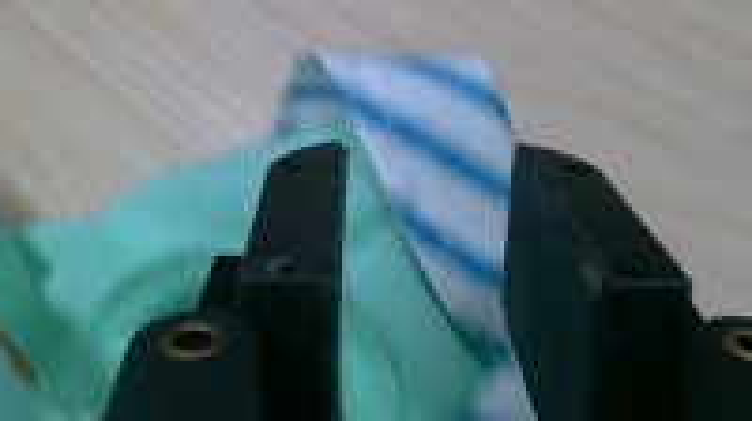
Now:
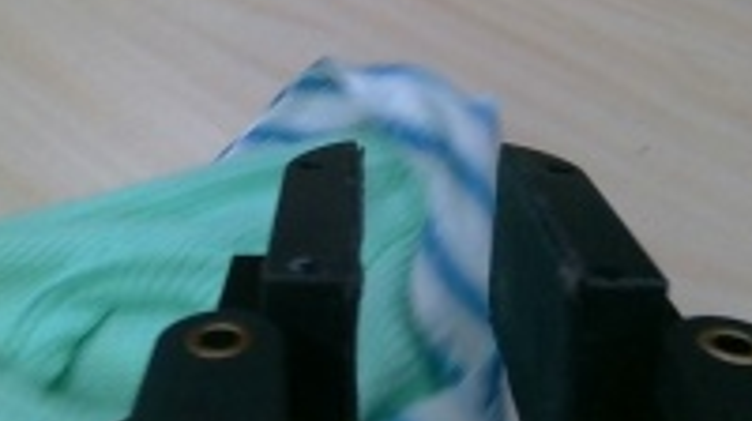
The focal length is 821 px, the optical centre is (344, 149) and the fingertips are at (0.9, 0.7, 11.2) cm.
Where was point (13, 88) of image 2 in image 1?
[153, 46]
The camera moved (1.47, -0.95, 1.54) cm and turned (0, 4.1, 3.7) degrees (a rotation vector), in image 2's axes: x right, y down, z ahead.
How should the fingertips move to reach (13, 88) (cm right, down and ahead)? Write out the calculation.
Same point in image 1: (153, 46)
Lens distortion: small
Corrected for the turn = (153, 46) rotated by (0, -4.1, -3.7) degrees = (84, 59)
Shift in x = 84 - 13 = 71 px
Pixels from centre = 84 - 344 = -260 px
Depth = (focal length * move right - pixels from centre * move ahead) / shift = (821 * 1.47 - (-260) * 1.54) / 71 = (1206.87 - (-400.4)) / 71 = 1607.27 / 71 = 22.6 cm
Right of the camera = (x - centre x) * depth / focal length = (13 - 344) * 22.6 / 821 = -9.1 cm
Down from the camera = (y - centre y) * depth / focal length = (88 - 149) * 22.6 / 821 = -1.7 cm
Offset = (right, down, depth) - fingertips = (-9.1, -1.7, 22.6) - (0.9, 0.7, 11.2) = (-10.0, -2.4, 11.4) cm
Between the fingers? no
